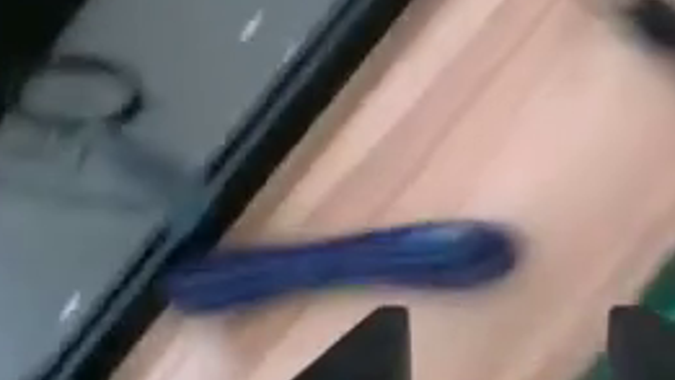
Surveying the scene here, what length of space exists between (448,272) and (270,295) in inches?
3.50

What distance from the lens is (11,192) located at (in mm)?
2135

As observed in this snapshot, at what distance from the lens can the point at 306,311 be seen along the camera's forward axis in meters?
0.358

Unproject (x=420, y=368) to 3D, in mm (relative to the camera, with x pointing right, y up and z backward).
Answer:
(32, -68, -314)

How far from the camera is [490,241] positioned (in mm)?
308

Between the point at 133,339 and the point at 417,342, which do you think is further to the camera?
the point at 133,339

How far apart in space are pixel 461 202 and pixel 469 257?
3.1 centimetres

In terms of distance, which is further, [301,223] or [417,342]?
[301,223]

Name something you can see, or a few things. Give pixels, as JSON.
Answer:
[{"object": "blue cable", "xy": [342, 264]}]

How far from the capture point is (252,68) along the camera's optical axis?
184.2 centimetres

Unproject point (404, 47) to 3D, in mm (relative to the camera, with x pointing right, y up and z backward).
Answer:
(32, 65, -386)

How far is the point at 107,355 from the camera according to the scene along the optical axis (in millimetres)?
408

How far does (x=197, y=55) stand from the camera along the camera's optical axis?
1.976 m

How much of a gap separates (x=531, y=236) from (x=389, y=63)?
0.120 metres

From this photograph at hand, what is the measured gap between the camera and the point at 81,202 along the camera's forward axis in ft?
6.426

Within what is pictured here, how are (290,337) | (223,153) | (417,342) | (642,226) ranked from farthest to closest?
(223,153) → (290,337) → (417,342) → (642,226)

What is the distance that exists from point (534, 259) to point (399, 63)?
0.125m

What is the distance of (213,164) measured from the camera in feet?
1.319
